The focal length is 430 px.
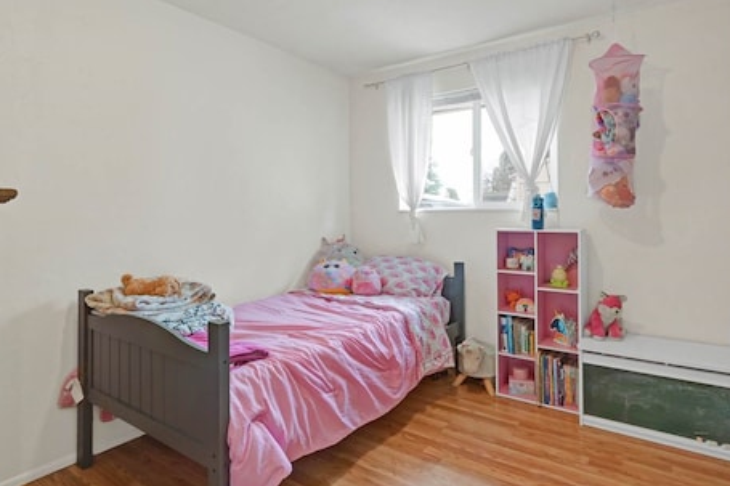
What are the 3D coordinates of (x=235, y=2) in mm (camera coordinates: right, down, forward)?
(-760, -1422, 2544)

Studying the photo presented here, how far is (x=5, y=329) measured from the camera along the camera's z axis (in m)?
1.99

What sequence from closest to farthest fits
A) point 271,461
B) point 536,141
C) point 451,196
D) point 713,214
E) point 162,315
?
point 271,461, point 162,315, point 713,214, point 536,141, point 451,196

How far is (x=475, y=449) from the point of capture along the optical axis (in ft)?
7.30

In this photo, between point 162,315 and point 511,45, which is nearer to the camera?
point 162,315

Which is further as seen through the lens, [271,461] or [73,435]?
[73,435]

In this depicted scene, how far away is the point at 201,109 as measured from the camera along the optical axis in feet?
8.98

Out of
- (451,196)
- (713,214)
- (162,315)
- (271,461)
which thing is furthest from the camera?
(451,196)

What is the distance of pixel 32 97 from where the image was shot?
2.06m

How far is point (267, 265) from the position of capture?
3.19 metres

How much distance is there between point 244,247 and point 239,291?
302 millimetres

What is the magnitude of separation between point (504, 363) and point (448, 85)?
84.1 inches

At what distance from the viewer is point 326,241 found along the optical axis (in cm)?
365

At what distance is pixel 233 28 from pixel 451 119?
1.71m

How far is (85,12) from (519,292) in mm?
3034

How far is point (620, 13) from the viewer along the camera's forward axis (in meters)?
2.58

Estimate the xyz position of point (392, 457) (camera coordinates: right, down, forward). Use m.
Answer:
(0.14, 1.10, 2.18)

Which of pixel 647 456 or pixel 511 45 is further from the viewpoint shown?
pixel 511 45

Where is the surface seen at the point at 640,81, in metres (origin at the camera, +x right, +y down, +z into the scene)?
(1.69, -0.99, 2.53)

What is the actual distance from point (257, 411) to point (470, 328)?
2012mm

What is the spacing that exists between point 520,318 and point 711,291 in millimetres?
1089

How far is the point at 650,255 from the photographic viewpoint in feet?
8.32

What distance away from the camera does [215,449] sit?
5.03ft
